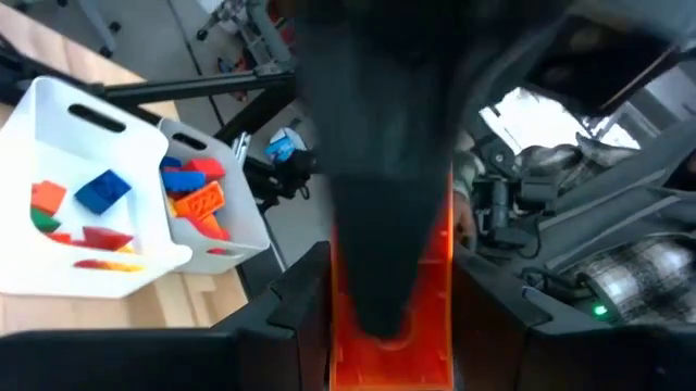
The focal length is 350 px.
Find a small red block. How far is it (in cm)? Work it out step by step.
Pixel: (203, 164)
Opposite edges: (190, 160), (222, 176)
Size in pixels = √((222 − 190)² + (176 − 160)²) = 36 px
True size ≈ 5.2 cm
Depth = focal length × true size ÷ size in pixels = 350 × 5.2 ÷ 36 = 50.6 cm
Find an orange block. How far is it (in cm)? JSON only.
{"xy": [47, 191], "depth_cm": 31.9}
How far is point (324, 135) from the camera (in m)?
0.072
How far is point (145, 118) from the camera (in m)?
0.519
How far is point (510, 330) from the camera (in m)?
0.062
